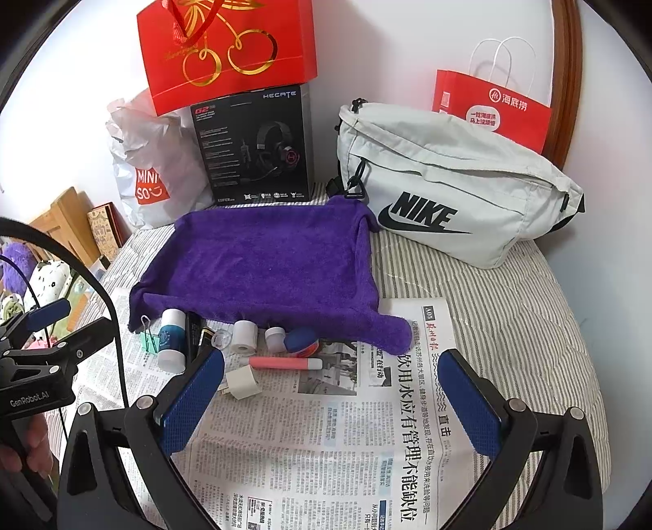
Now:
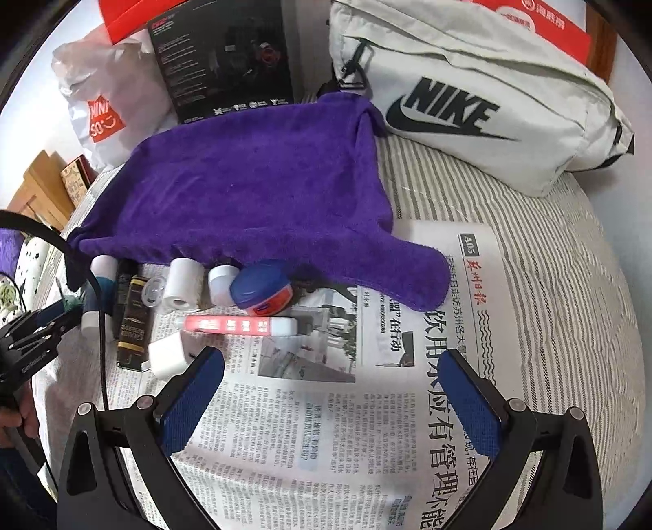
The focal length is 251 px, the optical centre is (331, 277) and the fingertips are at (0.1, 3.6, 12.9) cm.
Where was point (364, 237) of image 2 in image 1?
[360, 314]
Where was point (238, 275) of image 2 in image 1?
[287, 334]
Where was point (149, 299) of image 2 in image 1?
[217, 344]
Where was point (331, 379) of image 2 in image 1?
[342, 393]
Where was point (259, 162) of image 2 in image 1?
[286, 252]
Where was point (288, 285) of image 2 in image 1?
[317, 341]
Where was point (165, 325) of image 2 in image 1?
[231, 362]
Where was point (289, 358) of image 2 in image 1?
[317, 382]
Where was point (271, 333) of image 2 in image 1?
[307, 367]
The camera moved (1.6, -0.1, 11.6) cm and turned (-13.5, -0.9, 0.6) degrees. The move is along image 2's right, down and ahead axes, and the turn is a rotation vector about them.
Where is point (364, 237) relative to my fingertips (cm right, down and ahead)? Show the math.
Match in image 1: (360, 314)
Lens distortion: too large to triangulate
Estimated depth: about 14.1 cm
Right of the camera = (x - centre x) * depth / focal length = (364 - 331) * 14.1 / 251 = 1.9 cm
Down from the camera = (y - centre y) * depth / focal length = (237 - 277) * 14.1 / 251 = -2.2 cm
From the fingertips = (right, down, depth) - fingertips = (1.9, -2.2, 14.1) - (0.1, 3.6, 12.9) = (1.8, -5.8, 1.2) cm
Between the fingers? no
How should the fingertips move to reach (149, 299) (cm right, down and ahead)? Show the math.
Match in image 1: (217, 344)
Lens distortion: too large to triangulate
Estimated depth: about 15.5 cm
Right of the camera: about -14.0 cm
Down from the camera: about 1.7 cm
From the fingertips = (right, down, depth) - fingertips = (-14.0, 1.7, 15.5) - (0.1, 3.6, 12.9) = (-14.1, -1.9, 2.6) cm
Between the fingers? no
